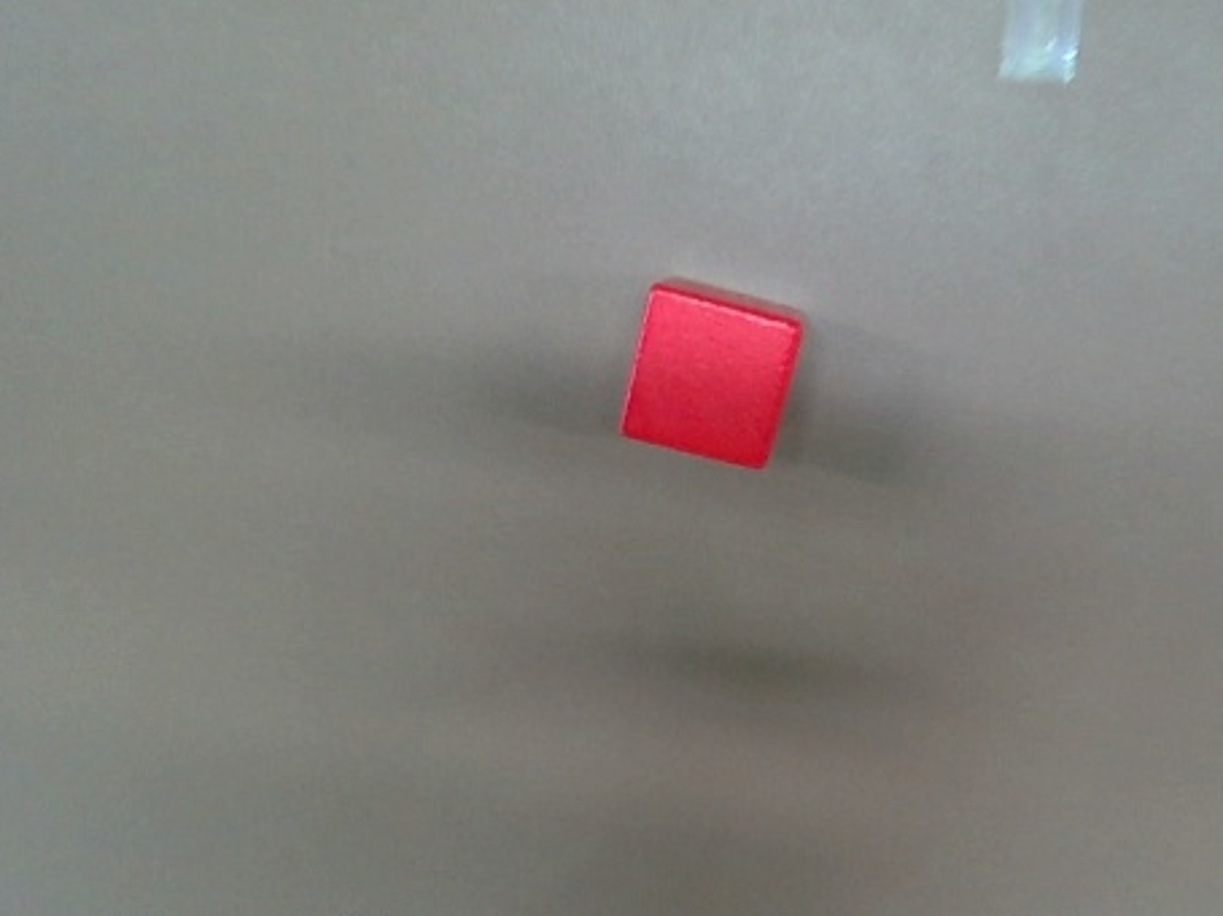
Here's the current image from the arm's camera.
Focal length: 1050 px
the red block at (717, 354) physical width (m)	0.048
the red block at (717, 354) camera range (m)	0.323
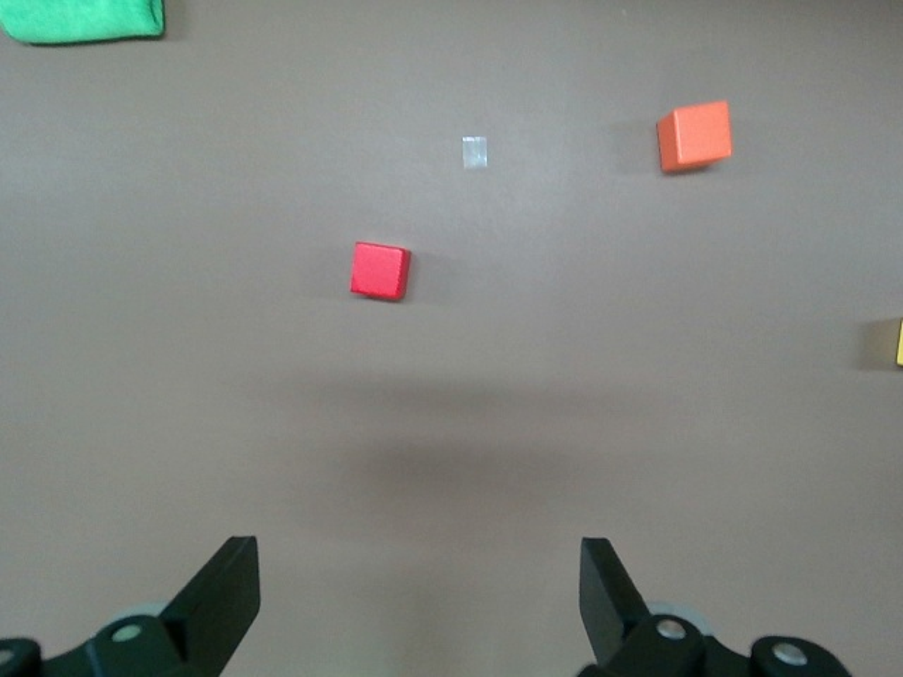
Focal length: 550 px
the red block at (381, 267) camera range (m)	0.530
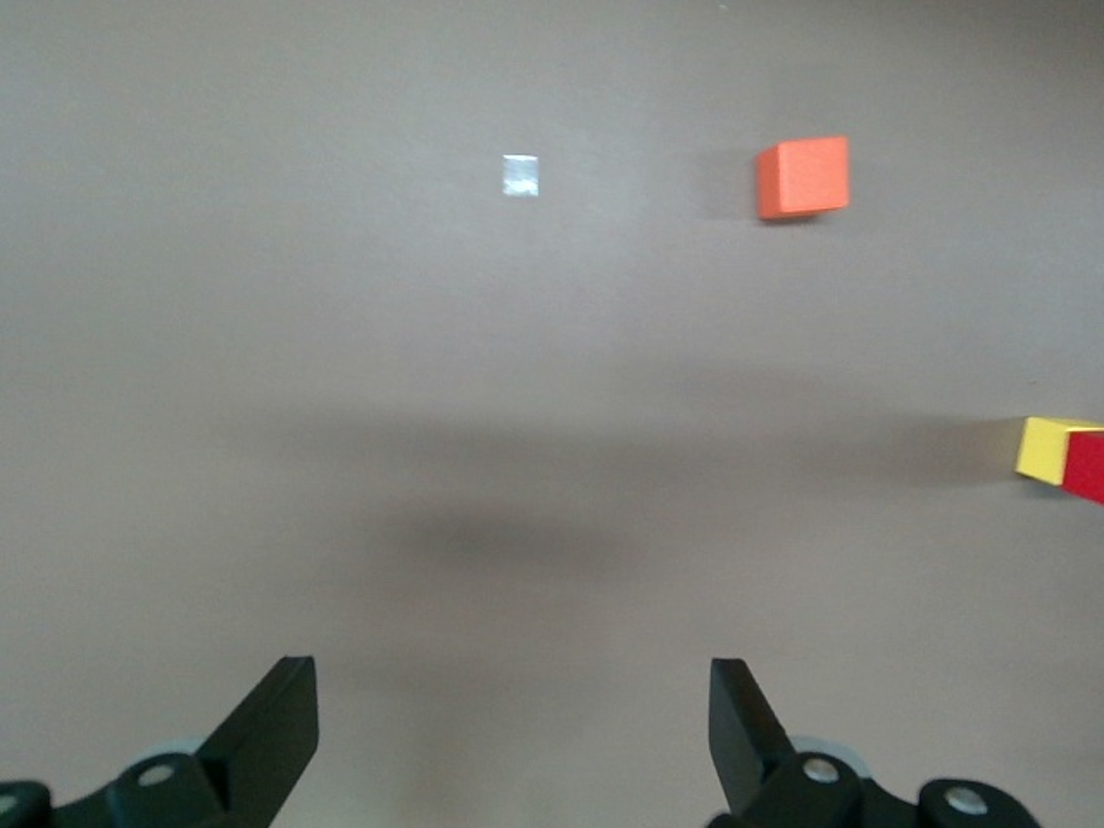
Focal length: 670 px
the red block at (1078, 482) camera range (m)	0.520
